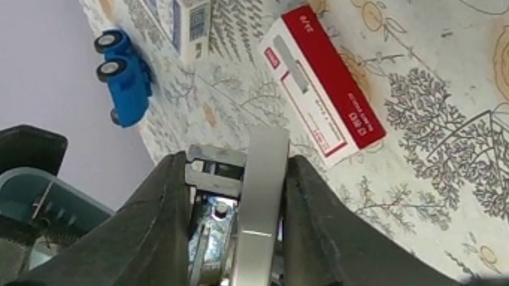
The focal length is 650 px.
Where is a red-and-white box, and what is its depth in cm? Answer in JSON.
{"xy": [317, 84], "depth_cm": 27.8}
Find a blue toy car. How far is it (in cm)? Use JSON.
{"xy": [123, 72], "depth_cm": 56.0}
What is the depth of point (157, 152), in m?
0.718
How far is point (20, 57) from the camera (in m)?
0.767
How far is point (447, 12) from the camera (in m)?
0.210
